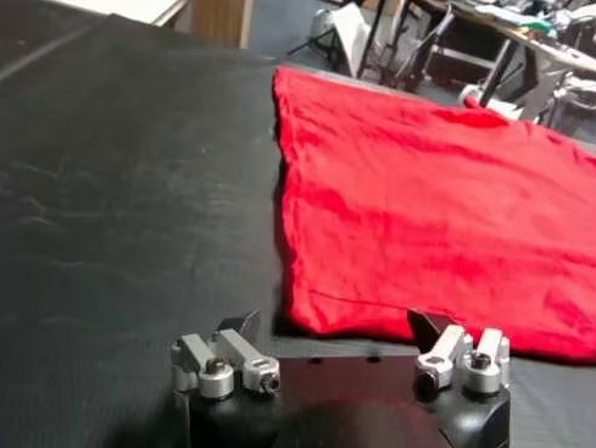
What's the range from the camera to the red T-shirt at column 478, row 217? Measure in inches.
14 inches or so.
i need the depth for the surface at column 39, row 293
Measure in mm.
205 millimeters from the camera.
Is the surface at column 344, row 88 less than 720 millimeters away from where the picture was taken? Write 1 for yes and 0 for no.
1
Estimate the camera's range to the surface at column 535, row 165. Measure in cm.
The camera is 50 centimeters from the surface at column 535, row 165.
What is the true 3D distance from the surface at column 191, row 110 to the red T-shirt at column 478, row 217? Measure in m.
0.29 meters or so.
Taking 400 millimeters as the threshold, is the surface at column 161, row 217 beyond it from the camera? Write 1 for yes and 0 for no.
0
